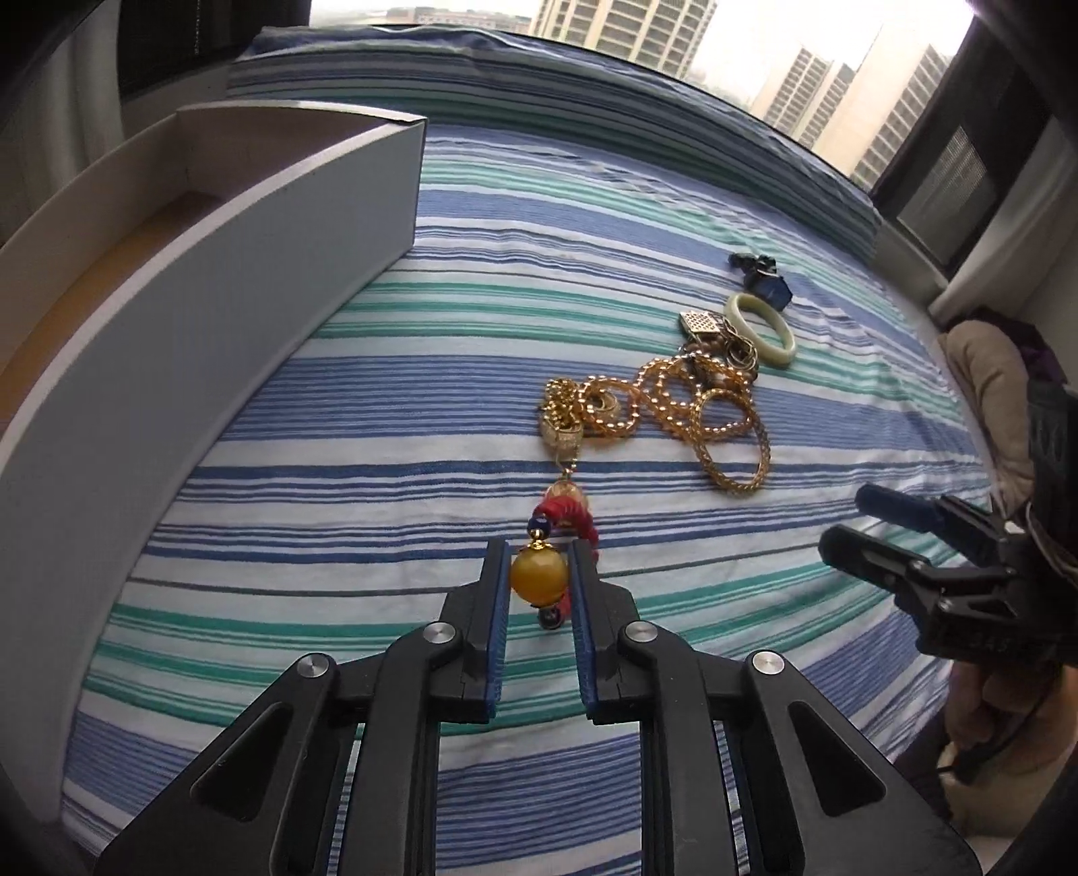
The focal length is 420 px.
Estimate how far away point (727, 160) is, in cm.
49.1
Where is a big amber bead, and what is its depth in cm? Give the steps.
Pixel: (537, 573)
Opposite edges: (521, 598), (559, 552)
Apparent size = sqrt((559 - 521)**2 + (598 - 552)**2) = 60 px
Actual size ~ 1.7 cm
Distance = focal length * actual size / apparent size = 420 * 1.7 / 60 = 11.9 cm
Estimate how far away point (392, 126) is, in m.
0.170
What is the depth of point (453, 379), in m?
0.218
